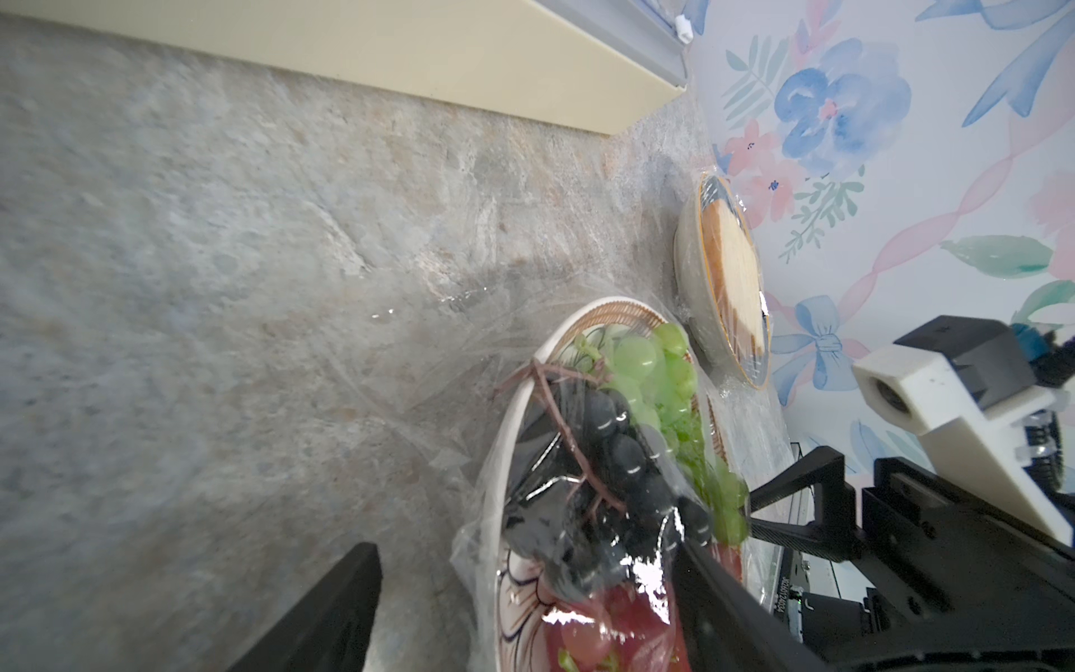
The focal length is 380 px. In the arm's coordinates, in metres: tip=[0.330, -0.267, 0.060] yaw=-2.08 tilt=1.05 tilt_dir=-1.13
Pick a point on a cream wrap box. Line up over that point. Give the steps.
Cream wrap box: pixel (408, 58)
Spot straight below the gripper: (431, 535)
Error right in the image ≈ -0.037 m
Error up in the image ≈ 0.146 m
Image right, in the arm's axes = (cos(yaw), sin(yaw)) = (cos(-2.08), sin(-2.08)) = (-0.487, -0.873)
Image up, in the arm's axes = (-sin(yaw), cos(yaw)) = (0.873, -0.487)
Move = error right × image right + error up × image up = -0.037 × (-0.487, -0.873) + 0.146 × (0.873, -0.487) = (0.145, -0.039) m
Target = tip + move = (0.330, -0.267) + (0.145, -0.039) = (0.475, -0.306) m
Length of the move = √(0.145² + (-0.039)²) = 0.150 m
Lined up before moving (within 0.02 m)? 0.150 ≥ 0.02, so no
